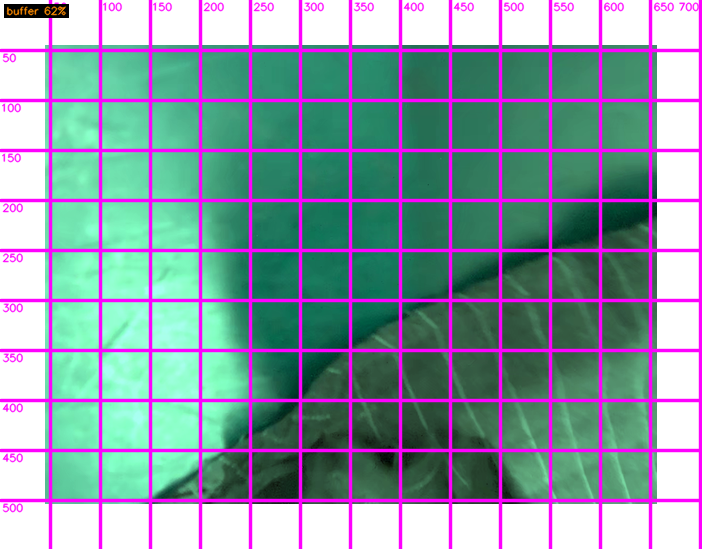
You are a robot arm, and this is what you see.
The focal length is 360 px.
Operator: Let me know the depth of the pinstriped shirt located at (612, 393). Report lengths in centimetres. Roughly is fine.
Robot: 9 cm
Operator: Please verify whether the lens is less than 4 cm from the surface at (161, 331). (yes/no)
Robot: No
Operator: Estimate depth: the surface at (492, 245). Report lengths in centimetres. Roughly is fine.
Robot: 8 cm
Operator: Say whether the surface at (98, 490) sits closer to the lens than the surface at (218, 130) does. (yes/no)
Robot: No
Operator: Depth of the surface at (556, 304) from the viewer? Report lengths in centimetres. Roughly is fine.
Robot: 8 cm
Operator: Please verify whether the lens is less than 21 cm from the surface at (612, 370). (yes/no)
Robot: Yes
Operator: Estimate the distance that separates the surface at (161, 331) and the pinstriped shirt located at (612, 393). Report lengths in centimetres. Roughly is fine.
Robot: 11 cm
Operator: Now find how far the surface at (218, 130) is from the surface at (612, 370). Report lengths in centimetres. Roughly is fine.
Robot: 11 cm
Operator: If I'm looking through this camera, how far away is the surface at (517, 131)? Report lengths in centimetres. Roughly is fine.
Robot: 7 cm
